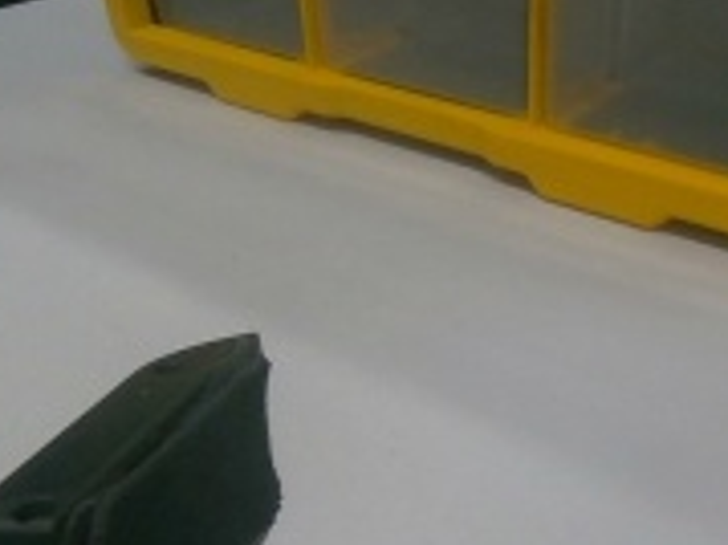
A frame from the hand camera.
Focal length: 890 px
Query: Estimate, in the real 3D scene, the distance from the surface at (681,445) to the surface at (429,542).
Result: 0.073 m
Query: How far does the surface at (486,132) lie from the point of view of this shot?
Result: 0.358 m
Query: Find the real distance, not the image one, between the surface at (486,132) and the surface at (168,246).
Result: 0.128 m
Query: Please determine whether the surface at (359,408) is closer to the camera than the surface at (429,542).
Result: nope
